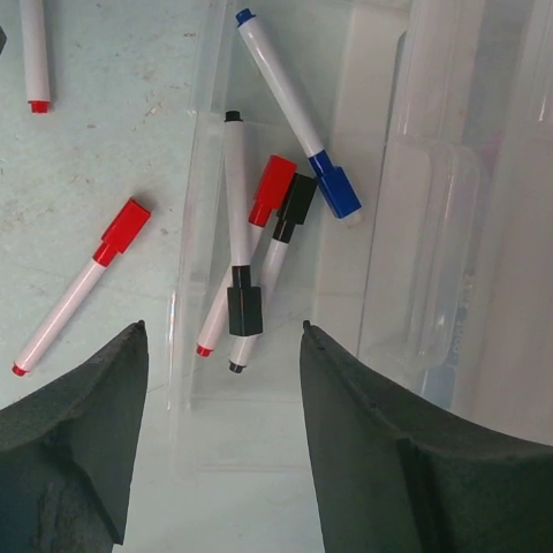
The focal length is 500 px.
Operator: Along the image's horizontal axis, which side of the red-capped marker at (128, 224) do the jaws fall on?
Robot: right
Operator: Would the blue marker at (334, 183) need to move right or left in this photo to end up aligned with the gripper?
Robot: left
